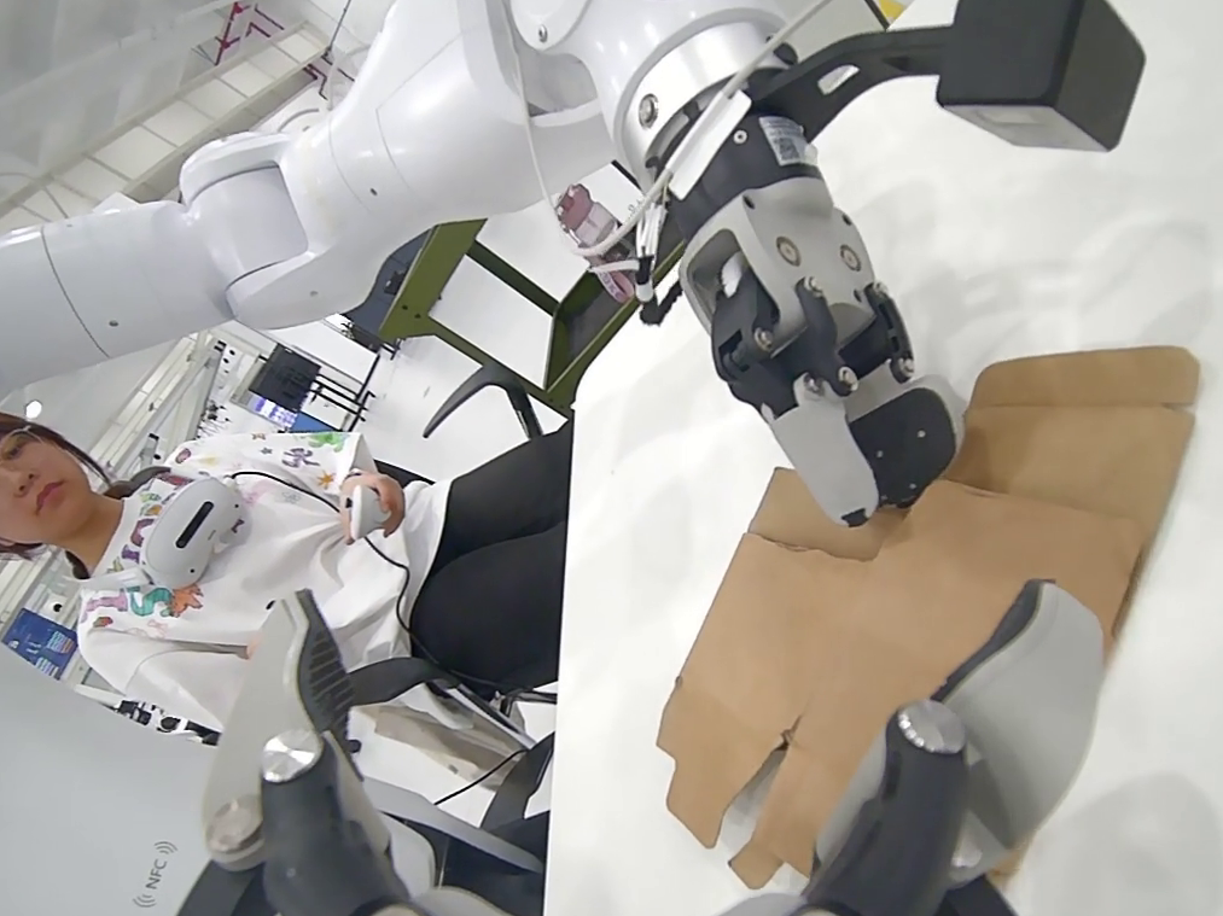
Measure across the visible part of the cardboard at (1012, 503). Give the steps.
Physical size ≈ 26.4 cm
Endpoints: (675, 762), (1196, 362)
Size in the image = √((1196 - 675)² + (762 - 362)²) = 657 px
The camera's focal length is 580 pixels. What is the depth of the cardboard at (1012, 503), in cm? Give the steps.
Distance from the camera = focal length · physical size / size in the image = 580 · 26.4 / 657 = 23.3 cm
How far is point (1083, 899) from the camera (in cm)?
15.3
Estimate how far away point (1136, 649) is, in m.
0.168
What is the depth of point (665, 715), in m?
0.305
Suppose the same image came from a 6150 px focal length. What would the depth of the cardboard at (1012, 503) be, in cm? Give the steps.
Distance from the camera = focal length · physical size / size in the image = 6150 · 26.4 / 657 = 247.1 cm
